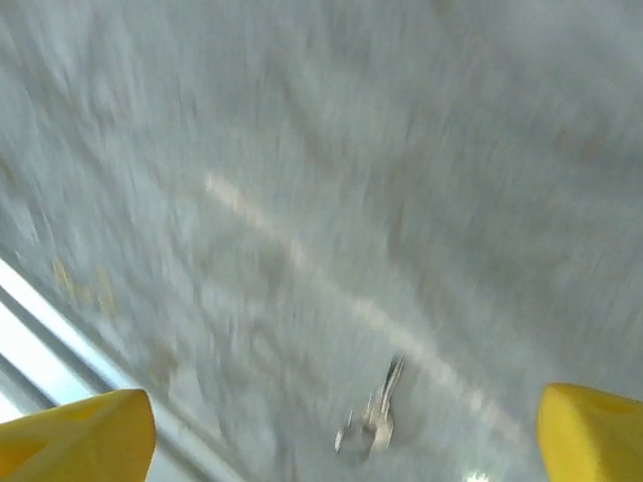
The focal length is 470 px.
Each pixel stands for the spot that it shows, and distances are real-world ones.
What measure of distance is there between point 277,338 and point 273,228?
41mm

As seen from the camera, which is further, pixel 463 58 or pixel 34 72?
pixel 34 72

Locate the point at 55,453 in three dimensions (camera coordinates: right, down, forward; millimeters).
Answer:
(-38, 31, 69)

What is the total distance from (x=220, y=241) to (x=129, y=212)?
0.040 m

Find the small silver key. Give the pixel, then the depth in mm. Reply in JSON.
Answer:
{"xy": [371, 422], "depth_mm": 168}

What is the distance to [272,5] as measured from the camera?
0.152 meters

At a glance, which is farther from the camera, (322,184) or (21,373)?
(21,373)

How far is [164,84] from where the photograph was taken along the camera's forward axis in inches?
6.66

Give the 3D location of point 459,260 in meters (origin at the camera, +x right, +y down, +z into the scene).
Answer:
(0.044, 0.006, 0.148)

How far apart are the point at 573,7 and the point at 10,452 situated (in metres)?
0.162

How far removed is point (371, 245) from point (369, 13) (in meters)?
0.073

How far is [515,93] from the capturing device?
0.135 m

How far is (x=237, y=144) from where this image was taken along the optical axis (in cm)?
16.5

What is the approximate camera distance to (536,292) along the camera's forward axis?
0.143m

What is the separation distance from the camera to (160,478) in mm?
202

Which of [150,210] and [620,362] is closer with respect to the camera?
[620,362]

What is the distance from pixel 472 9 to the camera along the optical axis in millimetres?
134

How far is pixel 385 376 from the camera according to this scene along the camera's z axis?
16.4 centimetres
